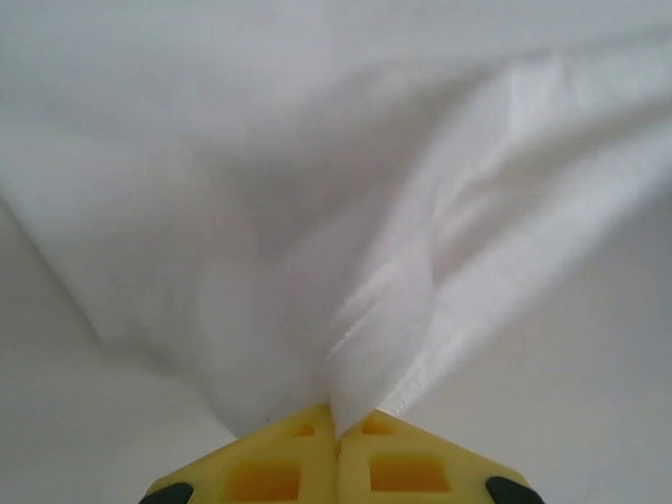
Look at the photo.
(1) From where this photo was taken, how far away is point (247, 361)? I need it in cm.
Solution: 22.9 cm
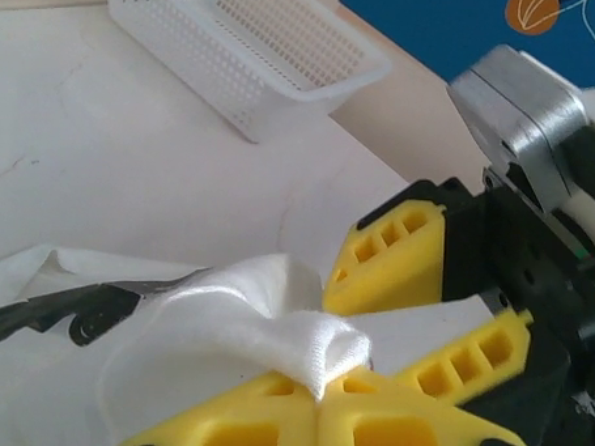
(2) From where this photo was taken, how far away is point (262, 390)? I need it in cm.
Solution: 8.1 cm
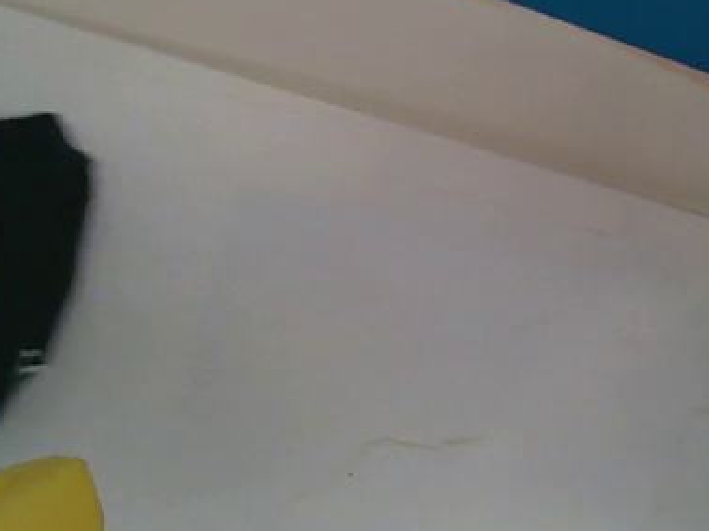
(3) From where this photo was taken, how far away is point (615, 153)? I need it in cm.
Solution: 63.8 cm
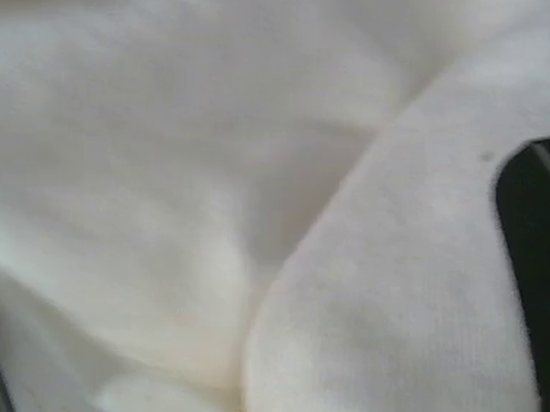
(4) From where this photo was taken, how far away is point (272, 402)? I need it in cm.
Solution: 6.2 cm
